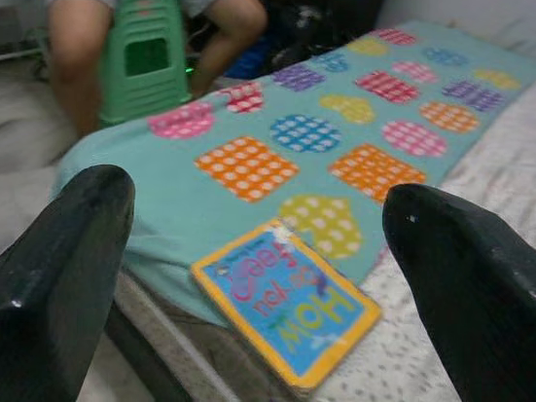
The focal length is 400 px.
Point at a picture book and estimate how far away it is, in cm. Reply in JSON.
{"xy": [286, 299], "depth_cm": 46.9}
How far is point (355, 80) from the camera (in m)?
0.968
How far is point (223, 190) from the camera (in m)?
0.614
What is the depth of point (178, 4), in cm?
112.8
